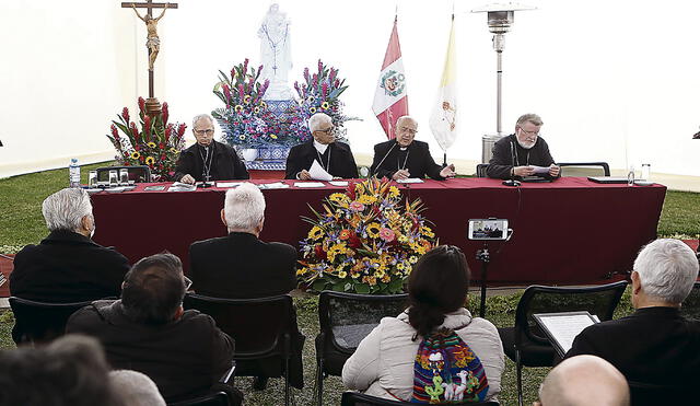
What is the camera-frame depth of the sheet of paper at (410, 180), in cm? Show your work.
Edges: (396, 180), (423, 180)
Actual span across the view ≈ 18.9 cm
Apparent span = 423 - 396 = 27 px
Focal length ≈ 790 px
Depth = focal length * actual span / apparent span = 790 * 18.9 / 27 = 553.0 cm
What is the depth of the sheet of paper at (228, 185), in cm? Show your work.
Edges: (216, 183), (243, 183)
Actual span across the view ≈ 18.6 cm
Apparent span = 243 - 216 = 27 px
Depth = focal length * actual span / apparent span = 790 * 18.6 / 27 = 544.2 cm
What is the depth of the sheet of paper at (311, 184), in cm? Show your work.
Edges: (293, 184), (325, 184)
Actual span across the view ≈ 20.8 cm
Apparent span = 325 - 293 = 32 px
Depth = focal length * actual span / apparent span = 790 * 20.8 / 32 = 513.5 cm
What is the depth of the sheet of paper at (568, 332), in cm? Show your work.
Edges: (538, 321), (599, 321)
Actual span across the view ≈ 20.9 cm
Apparent span = 599 - 538 = 61 px
Depth = focal length * actual span / apparent span = 790 * 20.9 / 61 = 270.7 cm
